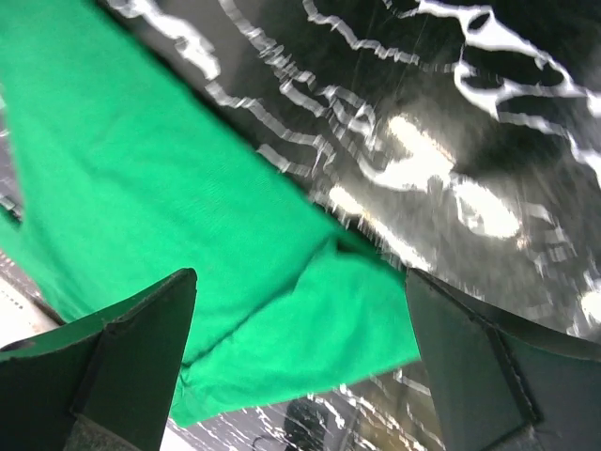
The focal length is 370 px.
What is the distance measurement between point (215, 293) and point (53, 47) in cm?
20.4

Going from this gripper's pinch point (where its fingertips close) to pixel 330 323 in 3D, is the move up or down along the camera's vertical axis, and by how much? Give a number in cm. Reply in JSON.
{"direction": "down", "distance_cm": 4.7}

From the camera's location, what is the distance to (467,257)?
0.176m

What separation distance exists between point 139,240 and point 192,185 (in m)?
0.116

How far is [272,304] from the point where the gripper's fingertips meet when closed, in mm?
137

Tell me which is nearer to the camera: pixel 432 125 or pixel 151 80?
pixel 432 125

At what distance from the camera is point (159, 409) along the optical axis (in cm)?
11.1

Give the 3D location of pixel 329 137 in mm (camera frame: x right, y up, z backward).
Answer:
(11, 43, -171)

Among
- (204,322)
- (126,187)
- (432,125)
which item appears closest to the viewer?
(432,125)

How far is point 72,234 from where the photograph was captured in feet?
1.274

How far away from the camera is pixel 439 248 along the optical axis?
18.0cm

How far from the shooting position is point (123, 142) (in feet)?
0.803

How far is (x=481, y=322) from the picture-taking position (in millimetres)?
89

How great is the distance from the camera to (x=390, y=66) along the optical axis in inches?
5.46

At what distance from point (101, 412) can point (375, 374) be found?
0.770 ft

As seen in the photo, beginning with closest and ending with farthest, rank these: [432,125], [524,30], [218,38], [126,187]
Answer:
[524,30]
[432,125]
[218,38]
[126,187]

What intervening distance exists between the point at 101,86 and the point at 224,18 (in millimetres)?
108

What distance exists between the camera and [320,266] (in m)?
0.223

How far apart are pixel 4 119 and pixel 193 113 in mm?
221

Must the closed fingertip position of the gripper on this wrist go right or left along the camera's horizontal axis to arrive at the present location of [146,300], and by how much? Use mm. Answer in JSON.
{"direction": "left", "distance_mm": 45}

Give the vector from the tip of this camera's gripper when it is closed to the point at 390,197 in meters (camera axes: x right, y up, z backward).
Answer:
(0.043, 0.035, -0.026)

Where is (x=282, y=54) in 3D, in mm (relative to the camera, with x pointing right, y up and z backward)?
(-9, 75, -156)

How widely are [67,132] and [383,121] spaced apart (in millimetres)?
242

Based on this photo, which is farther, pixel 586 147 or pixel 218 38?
pixel 218 38

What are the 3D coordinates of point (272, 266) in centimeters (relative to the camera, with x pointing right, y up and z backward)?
(-2.1, -2.5, -25.1)

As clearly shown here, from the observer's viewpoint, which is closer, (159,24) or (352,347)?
(159,24)

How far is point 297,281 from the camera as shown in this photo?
248mm
